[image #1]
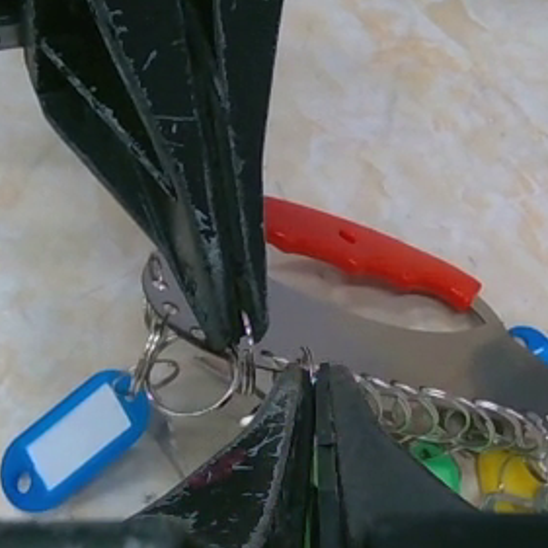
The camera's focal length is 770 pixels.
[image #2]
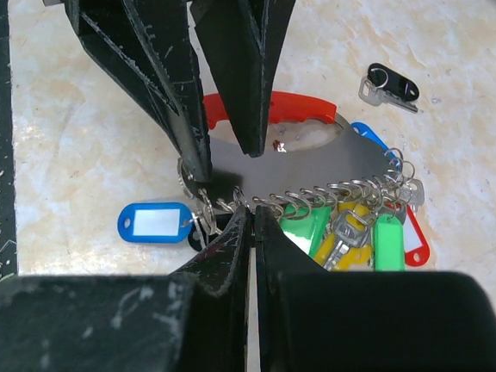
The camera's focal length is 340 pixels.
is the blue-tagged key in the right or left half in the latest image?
left
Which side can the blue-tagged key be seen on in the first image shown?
left
